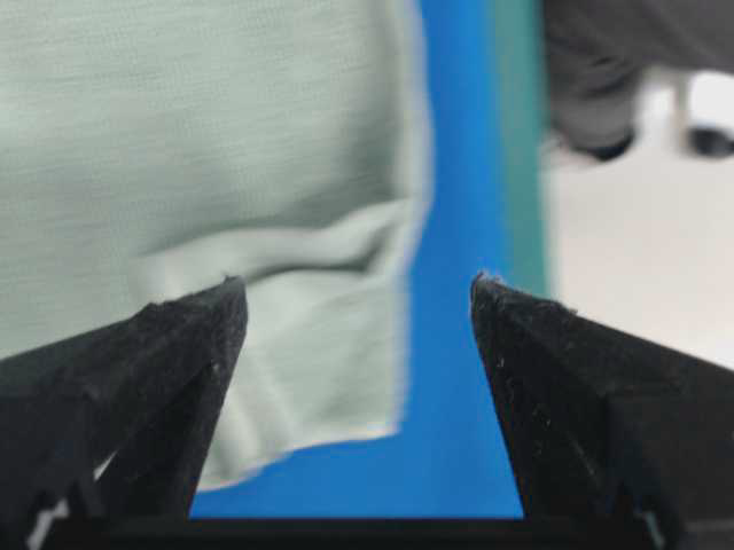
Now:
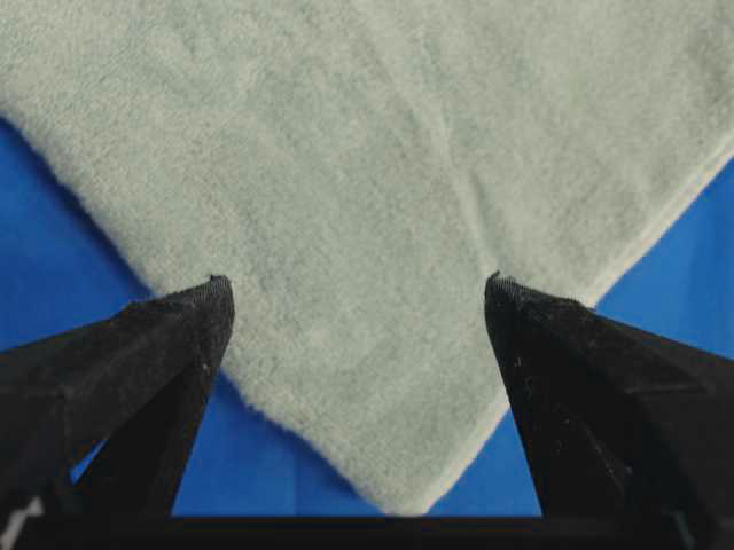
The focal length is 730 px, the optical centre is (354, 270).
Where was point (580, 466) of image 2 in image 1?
on the gripper
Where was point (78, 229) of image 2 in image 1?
out of view
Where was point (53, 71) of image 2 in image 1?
out of view
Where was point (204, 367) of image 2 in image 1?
on the gripper
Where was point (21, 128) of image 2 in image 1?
out of view
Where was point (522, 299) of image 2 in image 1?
on the gripper
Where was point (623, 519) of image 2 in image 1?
on the gripper
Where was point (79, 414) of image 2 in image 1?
on the gripper
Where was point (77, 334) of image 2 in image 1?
on the gripper
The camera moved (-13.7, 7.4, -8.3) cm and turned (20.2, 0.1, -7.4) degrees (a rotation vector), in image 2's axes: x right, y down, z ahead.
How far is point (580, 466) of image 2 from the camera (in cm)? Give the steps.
In image 1: it moves with the camera, so can't triangulate
Depth by eye ≈ 12.7 cm
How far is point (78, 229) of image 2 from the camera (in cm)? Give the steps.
In image 1: out of view, so can't triangulate
Depth by eye ≈ 25.7 cm
